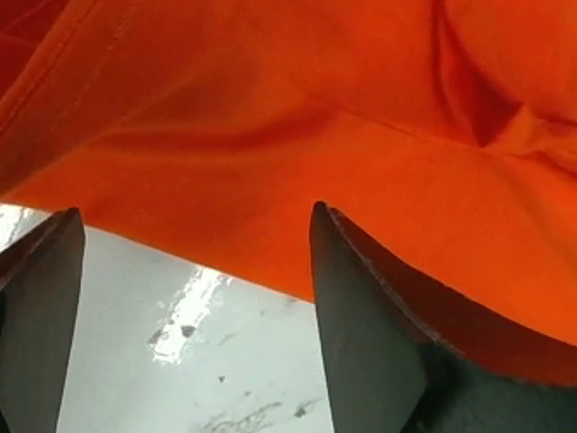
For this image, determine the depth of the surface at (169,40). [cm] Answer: It's about 14.3 centimetres away.
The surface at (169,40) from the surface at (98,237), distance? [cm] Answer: The distance is about 7.3 centimetres.
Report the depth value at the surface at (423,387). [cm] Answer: The surface at (423,387) sits about 7.9 centimetres away.
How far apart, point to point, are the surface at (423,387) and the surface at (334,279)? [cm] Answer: About 4.9 centimetres apart.
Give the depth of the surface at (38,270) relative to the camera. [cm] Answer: It's roughly 10.6 centimetres from the lens.
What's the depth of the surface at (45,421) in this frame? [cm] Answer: About 11.4 centimetres from the camera.
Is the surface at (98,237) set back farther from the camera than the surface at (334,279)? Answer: Yes.
